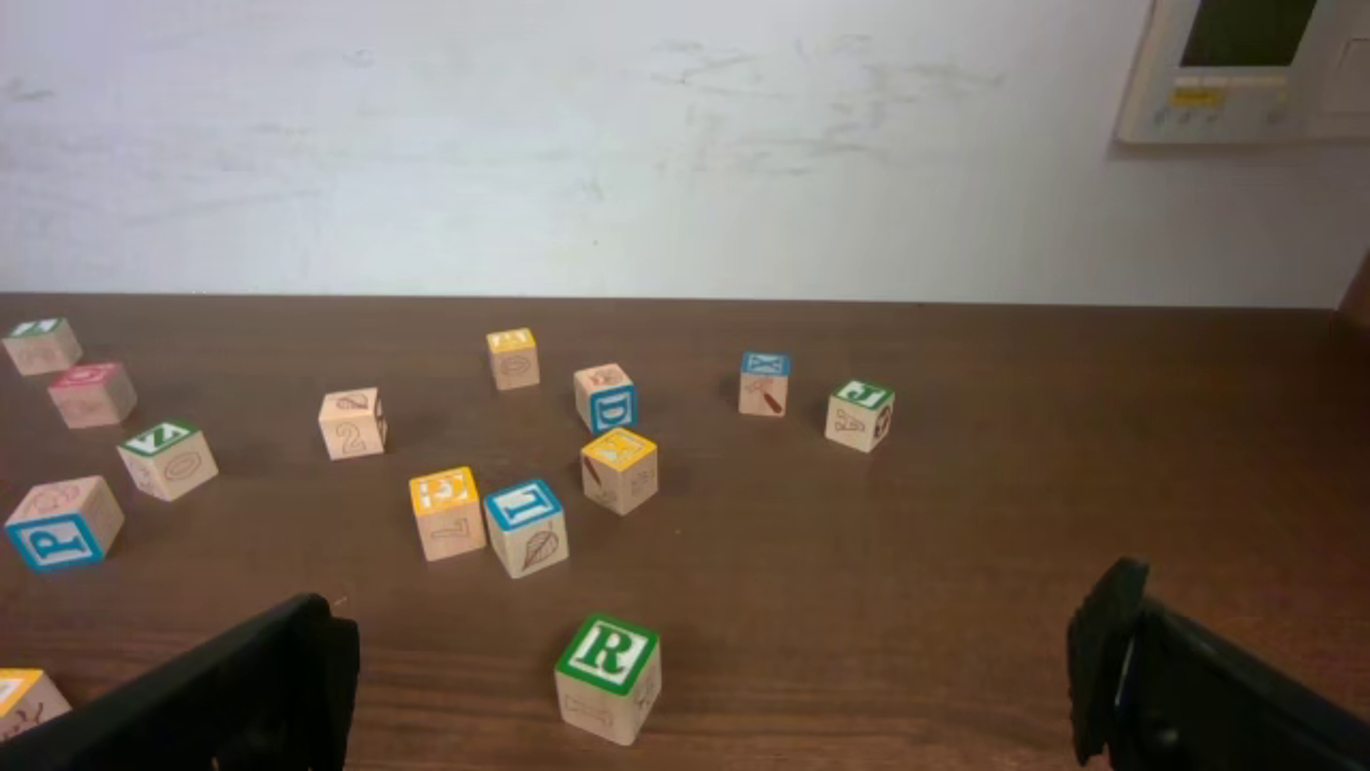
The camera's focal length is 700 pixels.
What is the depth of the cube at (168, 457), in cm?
38.6
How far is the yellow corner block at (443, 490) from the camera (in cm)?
32.8
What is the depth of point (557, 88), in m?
0.54
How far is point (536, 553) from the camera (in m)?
0.33
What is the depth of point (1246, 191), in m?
0.56
